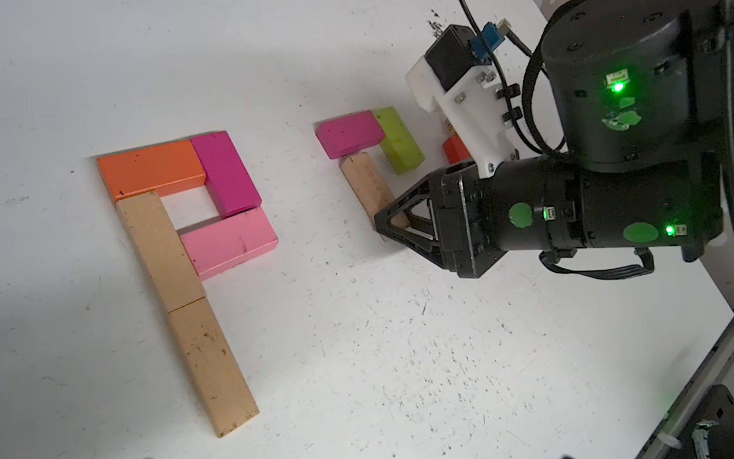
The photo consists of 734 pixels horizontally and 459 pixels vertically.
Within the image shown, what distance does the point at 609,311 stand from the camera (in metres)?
0.448

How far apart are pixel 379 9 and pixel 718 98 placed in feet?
1.283

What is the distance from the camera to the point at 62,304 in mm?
219

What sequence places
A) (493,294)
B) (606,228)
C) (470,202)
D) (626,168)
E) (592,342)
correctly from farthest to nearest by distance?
1. (592,342)
2. (493,294)
3. (470,202)
4. (606,228)
5. (626,168)

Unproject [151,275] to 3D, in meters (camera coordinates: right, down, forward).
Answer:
(-0.131, 0.026, 0.234)

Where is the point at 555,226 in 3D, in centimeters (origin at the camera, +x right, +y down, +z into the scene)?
(11.1, -0.1, 23.8)

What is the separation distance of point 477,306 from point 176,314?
253 millimetres

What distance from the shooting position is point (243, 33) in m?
0.369

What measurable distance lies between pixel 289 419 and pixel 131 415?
0.301ft

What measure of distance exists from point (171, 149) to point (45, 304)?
117mm

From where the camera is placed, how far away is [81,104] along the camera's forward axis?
0.892 ft

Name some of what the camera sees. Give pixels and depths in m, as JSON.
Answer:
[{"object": "light pink block", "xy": [230, 242], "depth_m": 0.265}, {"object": "magenta block", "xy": [227, 171], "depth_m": 0.286}, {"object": "orange block", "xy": [151, 168], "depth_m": 0.261}]

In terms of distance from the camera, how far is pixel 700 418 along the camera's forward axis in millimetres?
429

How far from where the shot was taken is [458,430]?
301 mm

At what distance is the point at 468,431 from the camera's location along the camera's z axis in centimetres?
30.5

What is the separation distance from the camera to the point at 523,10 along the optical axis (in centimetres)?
66.6

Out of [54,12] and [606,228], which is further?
[54,12]

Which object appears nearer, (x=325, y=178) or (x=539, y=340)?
(x=325, y=178)
